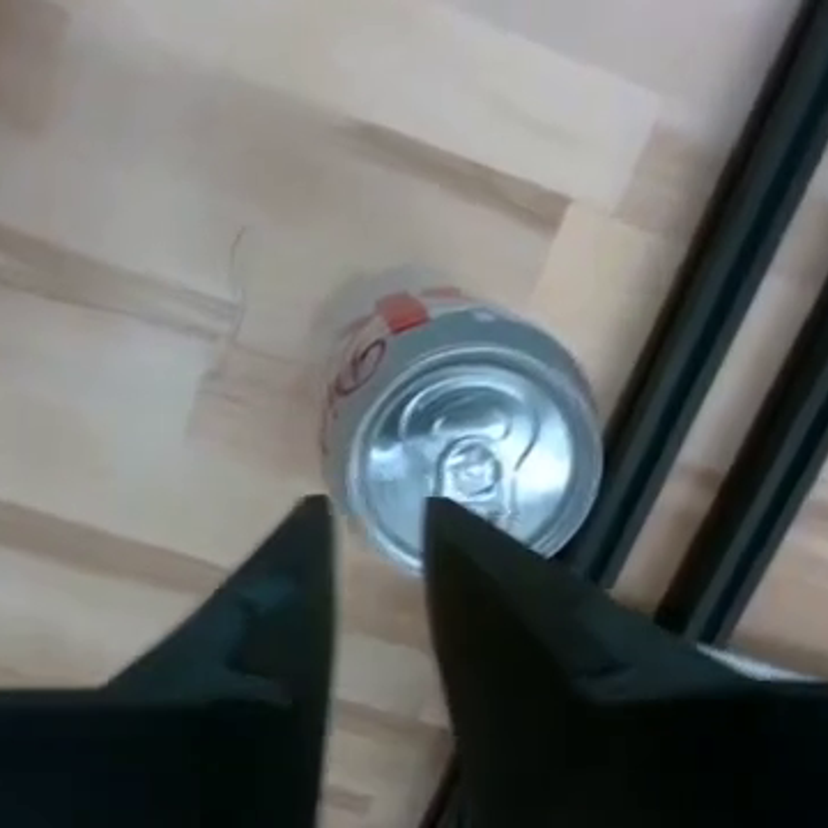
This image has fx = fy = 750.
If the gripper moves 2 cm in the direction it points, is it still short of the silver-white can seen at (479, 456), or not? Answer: yes
